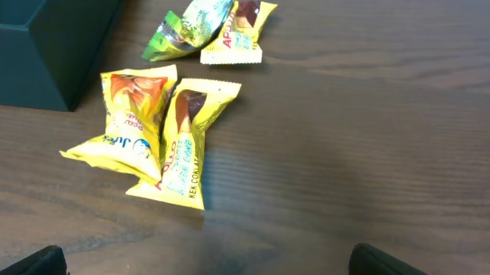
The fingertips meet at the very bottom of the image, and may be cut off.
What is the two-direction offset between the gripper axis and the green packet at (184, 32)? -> left: 1.8cm; up: 6.7cm
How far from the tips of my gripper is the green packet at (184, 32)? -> 22.1cm
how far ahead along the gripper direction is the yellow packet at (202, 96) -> 15.0cm
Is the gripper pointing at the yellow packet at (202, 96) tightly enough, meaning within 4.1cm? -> yes
